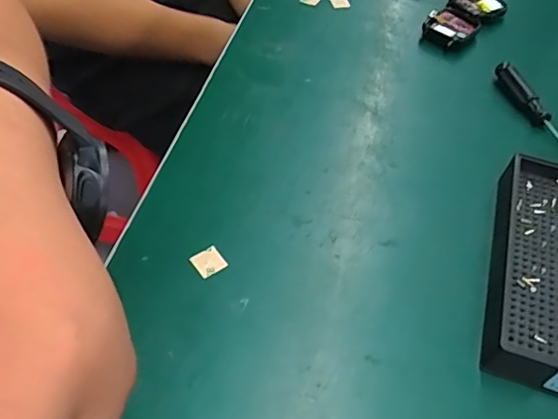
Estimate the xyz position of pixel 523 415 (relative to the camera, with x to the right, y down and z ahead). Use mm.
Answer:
(112, 95, 236)

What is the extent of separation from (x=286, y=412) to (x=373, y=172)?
163 millimetres

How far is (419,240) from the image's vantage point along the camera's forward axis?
292 mm

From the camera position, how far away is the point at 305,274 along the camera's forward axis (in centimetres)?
27.6

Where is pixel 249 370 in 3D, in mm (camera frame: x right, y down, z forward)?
(-14, 74, 235)

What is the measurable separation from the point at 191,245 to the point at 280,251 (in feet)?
0.160

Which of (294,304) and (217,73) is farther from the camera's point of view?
(217,73)

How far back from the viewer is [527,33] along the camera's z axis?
1.521 feet

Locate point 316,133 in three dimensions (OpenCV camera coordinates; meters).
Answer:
(0.025, -0.050, 0.344)

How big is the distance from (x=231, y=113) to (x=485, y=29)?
24.3cm

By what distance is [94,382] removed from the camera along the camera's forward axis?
11.3 cm

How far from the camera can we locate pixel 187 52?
2.164 ft

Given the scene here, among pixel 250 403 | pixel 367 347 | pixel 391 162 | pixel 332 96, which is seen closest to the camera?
pixel 250 403

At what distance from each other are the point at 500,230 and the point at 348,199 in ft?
0.288

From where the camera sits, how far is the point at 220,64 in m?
0.384

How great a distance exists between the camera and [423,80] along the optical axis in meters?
0.394

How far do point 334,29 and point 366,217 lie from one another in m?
0.203

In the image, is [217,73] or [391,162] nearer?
[391,162]

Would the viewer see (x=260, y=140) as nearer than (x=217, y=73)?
Yes

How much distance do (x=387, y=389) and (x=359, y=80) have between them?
23.4cm

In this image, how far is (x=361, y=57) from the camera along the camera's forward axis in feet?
1.331

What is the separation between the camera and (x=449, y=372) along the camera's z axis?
0.246 metres

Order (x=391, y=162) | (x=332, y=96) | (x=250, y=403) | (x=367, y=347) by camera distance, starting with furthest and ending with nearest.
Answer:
(x=332, y=96)
(x=391, y=162)
(x=367, y=347)
(x=250, y=403)
